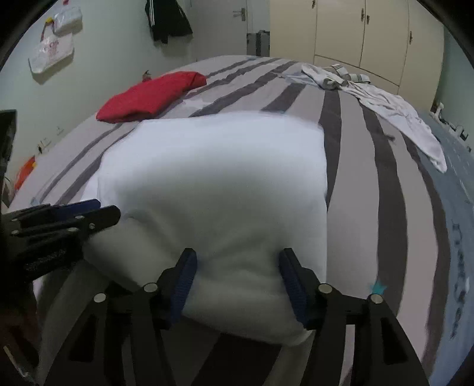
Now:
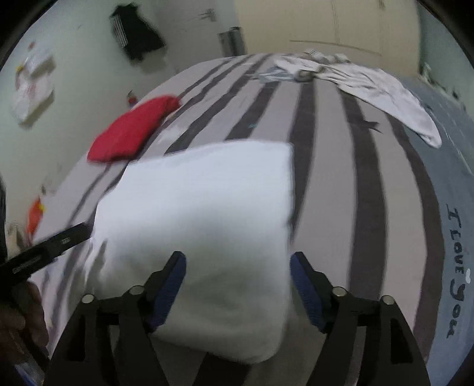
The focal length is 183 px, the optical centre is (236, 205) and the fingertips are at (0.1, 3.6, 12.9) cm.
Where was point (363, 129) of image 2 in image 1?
[383, 138]
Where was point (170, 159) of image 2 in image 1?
[196, 120]
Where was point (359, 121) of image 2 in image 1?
[378, 132]
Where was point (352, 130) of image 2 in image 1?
[373, 138]
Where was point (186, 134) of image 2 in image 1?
[210, 107]
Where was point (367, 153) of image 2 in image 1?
[387, 160]
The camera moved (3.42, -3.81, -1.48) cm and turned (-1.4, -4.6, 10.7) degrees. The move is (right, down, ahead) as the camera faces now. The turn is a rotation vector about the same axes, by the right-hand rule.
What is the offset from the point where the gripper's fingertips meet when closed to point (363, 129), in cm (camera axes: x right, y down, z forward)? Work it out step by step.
In image 1: (383, 138)
Lens distortion: too large to triangulate
Depth by eye ≈ 18.7 cm
Right of the camera ≈ 17.1 cm
Down from the camera ≈ -10.3 cm
From the fingertips = (right, down, depth) - fingertips = (17.1, -10.3, 18.7) - (0.1, 3.6, 12.9) = (17.0, -13.9, 5.8) cm
Is that point where the fingertips would close? no
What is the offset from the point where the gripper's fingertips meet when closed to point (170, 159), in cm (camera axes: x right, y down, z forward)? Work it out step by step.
In image 1: (196, 120)
Lens distortion: small
Corrected for the turn = (196, 120) rotated by (1.4, 4.6, -10.7) degrees = (195, 124)
Parallax in y = 124 - 159 = -35 px
Pixels from centre = 124 - 205 = -81 px
Depth = (focal length · move down - pixels from centre · move ahead) / parallax = (183 · (-3.81) - (-81) · (-1.48)) / (-35) = (-697.23 - 119.88) / (-35) = -817.11 / (-35) = 23.3 cm
Right of the camera ≈ -9.1 cm
Down from the camera ≈ -6.3 cm
From the fingertips = (right, down, depth) - fingertips = (-9.1, -6.3, 23.3) - (0.1, 3.6, 12.9) = (-9.2, -9.9, 10.4) cm
Is that point where the fingertips would close? no
